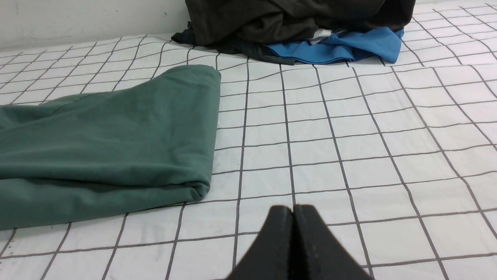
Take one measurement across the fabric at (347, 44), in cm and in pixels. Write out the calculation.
Actual size: about 19.4 cm
Edge pixels: (267, 46), (400, 44)
Size in pixels = sqrt((400 - 267)^2 + (46 - 44)^2) = 133 px
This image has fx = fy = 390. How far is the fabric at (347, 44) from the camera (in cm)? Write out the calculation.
Depth = focal length * actual size / size in pixels = 390 * 19.4 / 133 = 56.9 cm
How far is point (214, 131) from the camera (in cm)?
41.8
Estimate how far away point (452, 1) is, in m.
0.734
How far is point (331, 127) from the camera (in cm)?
42.5
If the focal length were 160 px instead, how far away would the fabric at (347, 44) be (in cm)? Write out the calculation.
Depth = focal length * actual size / size in pixels = 160 * 19.4 / 133 = 23.3 cm
